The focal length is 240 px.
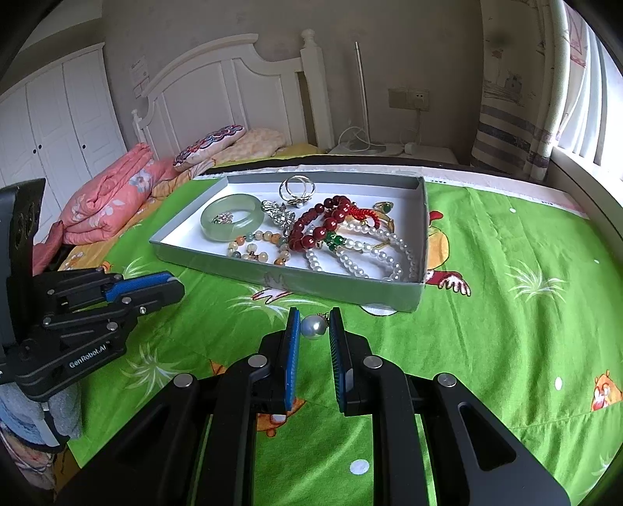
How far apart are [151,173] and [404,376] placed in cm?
134.9

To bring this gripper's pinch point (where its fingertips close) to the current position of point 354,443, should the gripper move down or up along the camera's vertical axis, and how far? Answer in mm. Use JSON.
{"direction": "down", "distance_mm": 65}

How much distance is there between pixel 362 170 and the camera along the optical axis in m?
0.36

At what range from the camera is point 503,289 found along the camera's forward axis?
15.3 centimetres

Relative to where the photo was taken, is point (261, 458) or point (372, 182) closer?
point (261, 458)

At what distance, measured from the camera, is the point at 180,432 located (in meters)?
0.04

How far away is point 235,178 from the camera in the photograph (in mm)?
351

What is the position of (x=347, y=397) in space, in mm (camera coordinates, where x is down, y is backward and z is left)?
(44, -66, -11)

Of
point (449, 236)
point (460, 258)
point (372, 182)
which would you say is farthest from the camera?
point (372, 182)

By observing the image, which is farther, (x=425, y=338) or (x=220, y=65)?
(x=220, y=65)

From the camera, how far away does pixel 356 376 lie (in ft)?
0.24

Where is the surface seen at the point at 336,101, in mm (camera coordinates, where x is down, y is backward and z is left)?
(-691, -894, -102)

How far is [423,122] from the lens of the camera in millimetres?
817

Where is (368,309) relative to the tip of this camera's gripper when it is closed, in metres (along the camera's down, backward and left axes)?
(0.001, -0.040, -0.039)

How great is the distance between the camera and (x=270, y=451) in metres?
0.10

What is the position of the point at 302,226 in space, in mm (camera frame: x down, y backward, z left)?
(-33, -248, 11)

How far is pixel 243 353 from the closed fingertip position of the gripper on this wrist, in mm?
65

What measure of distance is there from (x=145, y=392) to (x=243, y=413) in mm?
151

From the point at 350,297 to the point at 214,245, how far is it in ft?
0.56

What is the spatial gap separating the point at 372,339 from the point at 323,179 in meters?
0.22

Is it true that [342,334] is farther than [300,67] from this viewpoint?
No

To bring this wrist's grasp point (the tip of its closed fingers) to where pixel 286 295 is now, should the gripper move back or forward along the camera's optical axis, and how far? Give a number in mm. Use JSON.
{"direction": "forward", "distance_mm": 63}

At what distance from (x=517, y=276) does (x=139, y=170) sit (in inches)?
54.70

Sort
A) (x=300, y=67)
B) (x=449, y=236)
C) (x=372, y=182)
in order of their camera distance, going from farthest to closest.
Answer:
(x=300, y=67), (x=372, y=182), (x=449, y=236)

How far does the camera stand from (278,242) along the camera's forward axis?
0.23 metres

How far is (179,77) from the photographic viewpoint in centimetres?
95.3

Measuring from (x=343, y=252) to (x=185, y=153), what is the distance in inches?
39.55
